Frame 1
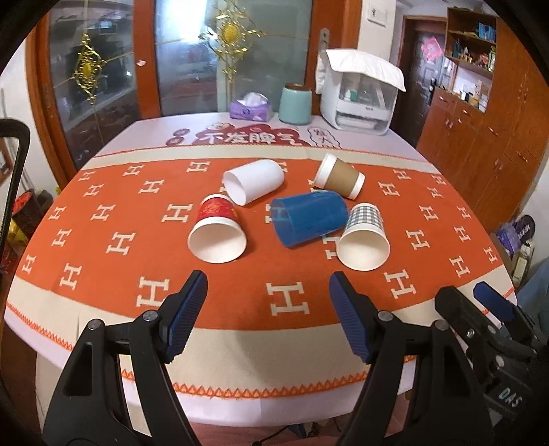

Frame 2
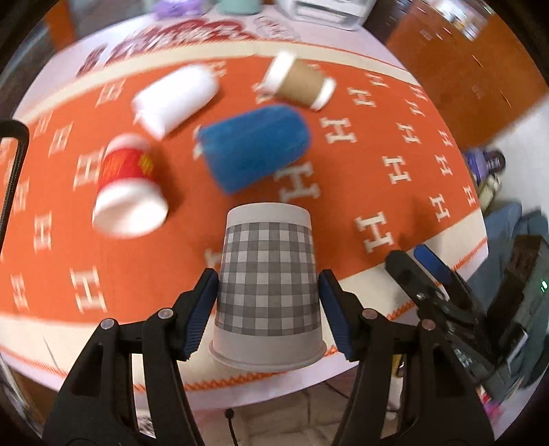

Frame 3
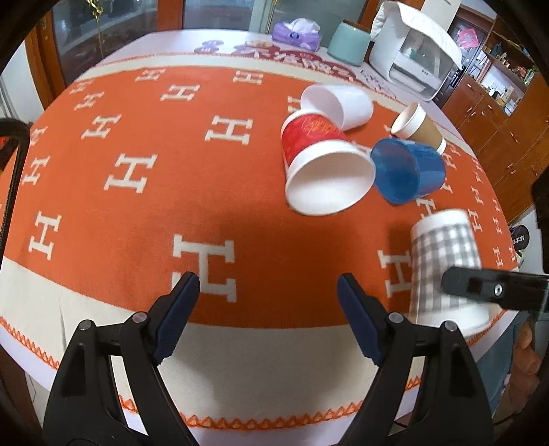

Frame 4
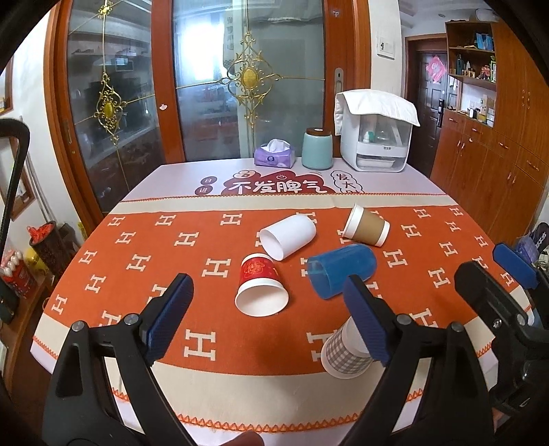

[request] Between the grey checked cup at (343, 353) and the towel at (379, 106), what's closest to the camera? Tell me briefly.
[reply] It looks like the grey checked cup is nearer.
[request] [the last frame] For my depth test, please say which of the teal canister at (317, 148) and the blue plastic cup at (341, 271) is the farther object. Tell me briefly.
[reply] The more distant is the teal canister.
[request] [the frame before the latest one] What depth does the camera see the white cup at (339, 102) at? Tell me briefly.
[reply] The white cup at (339, 102) sits about 20.0 cm away.
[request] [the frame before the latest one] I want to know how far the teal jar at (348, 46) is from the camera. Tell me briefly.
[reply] Its depth is about 43.0 cm.
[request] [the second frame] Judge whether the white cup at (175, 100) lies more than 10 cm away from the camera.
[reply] Yes
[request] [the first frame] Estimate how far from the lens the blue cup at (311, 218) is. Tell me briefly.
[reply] Close to 28.0 cm.
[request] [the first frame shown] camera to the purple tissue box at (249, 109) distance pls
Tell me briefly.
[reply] 65.8 cm or so.
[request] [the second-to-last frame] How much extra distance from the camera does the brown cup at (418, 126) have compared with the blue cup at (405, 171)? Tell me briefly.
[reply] Roughly 6.2 cm.
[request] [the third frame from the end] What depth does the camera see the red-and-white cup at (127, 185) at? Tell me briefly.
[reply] Estimated at 13.9 cm.
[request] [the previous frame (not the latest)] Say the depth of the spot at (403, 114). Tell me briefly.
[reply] Looks like 28.6 cm.
